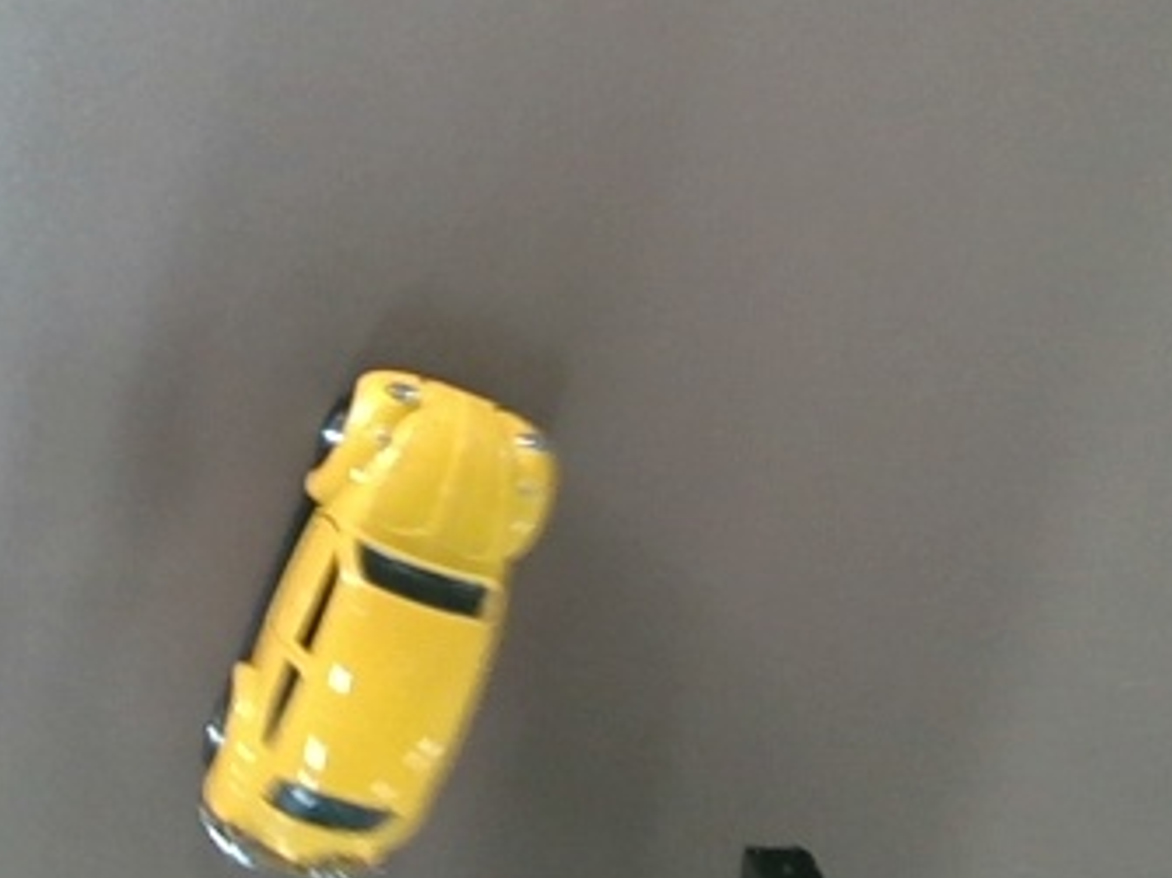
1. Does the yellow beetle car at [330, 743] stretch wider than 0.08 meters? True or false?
False
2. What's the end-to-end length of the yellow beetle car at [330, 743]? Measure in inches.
That's around 4.2 inches.
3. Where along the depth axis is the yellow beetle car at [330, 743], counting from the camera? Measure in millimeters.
It's 268 millimeters away.
